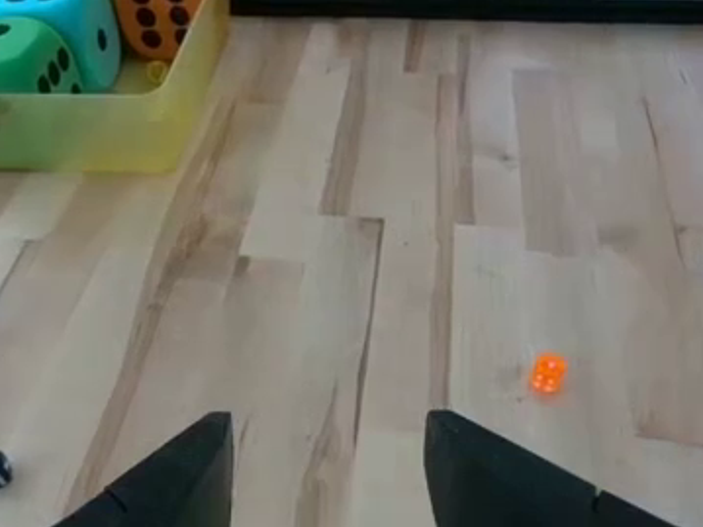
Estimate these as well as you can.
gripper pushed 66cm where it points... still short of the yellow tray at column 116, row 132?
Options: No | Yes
No

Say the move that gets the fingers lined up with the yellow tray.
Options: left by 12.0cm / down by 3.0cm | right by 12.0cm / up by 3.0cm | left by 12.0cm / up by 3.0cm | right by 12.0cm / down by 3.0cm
left by 12.0cm / up by 3.0cm

